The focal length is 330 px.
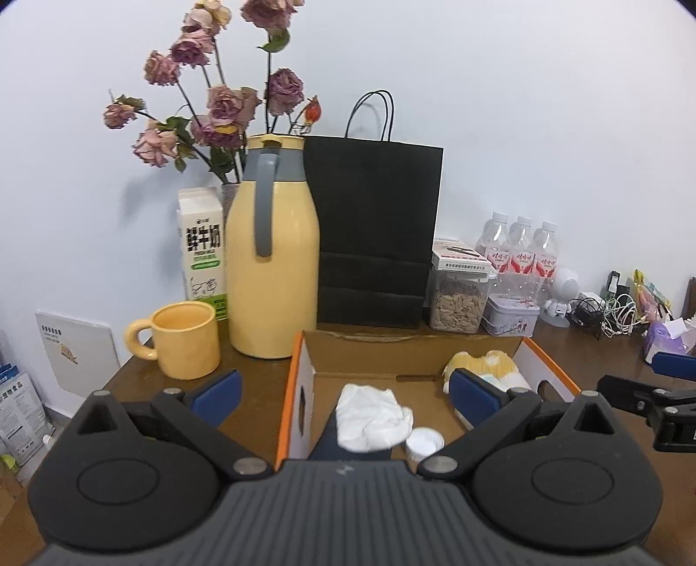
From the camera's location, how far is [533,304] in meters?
0.571

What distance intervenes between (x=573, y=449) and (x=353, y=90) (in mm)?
653

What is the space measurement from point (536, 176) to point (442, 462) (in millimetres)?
720

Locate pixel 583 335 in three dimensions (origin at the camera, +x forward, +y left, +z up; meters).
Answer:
(0.594, -0.544, -0.103)

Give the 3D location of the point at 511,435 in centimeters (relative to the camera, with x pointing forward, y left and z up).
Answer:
(7.1, -4.3, -3.8)

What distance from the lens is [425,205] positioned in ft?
1.686

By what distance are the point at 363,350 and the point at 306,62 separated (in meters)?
0.551

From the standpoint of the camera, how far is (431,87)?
0.540 m

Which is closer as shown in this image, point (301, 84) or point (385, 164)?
point (301, 84)

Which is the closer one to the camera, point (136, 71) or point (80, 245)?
point (136, 71)

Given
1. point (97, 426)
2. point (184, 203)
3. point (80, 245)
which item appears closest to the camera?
point (97, 426)

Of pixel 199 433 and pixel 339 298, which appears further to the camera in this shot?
pixel 339 298

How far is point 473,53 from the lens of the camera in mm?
503

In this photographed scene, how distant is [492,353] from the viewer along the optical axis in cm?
40.0

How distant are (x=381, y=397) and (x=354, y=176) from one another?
354mm

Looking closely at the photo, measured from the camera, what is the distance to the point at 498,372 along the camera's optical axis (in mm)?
370

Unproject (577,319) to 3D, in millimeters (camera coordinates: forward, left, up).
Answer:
(640, -559, -70)

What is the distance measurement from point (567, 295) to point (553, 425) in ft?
2.285

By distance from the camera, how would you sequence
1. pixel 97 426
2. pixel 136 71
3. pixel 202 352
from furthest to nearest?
1. pixel 136 71
2. pixel 202 352
3. pixel 97 426

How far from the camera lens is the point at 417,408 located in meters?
0.379

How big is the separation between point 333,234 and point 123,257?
55.7 centimetres

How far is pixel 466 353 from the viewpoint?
404 millimetres

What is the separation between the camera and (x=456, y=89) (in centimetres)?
53.7
